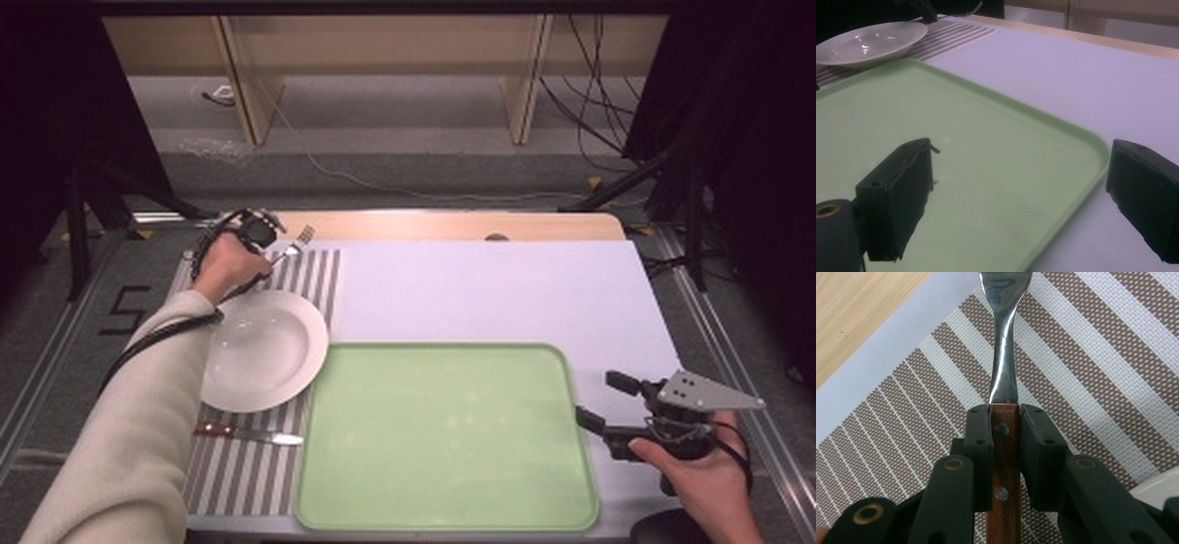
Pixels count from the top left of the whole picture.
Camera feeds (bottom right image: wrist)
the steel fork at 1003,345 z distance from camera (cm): 10
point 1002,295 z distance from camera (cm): 10
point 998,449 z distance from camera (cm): 9
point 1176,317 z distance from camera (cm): 12
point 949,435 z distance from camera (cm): 14
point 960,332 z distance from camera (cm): 15
